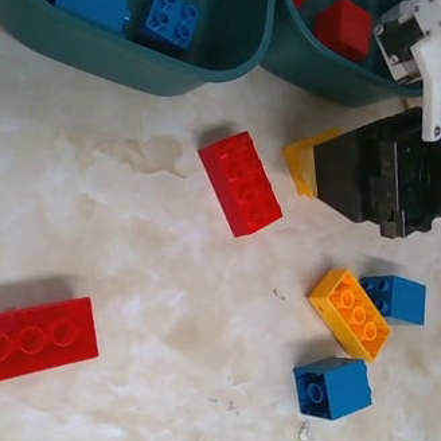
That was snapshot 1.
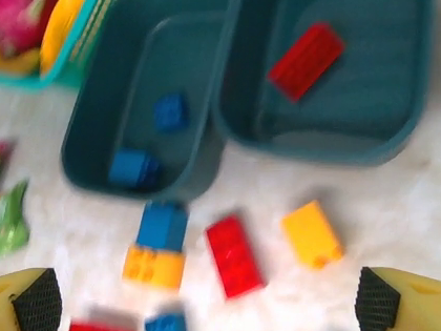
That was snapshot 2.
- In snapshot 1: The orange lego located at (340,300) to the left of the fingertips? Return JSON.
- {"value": false}
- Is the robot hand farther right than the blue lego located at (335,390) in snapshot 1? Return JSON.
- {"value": false}
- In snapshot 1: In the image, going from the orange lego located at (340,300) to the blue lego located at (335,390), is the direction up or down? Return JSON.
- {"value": "down"}
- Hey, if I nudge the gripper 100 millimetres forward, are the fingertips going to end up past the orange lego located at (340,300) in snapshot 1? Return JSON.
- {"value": false}
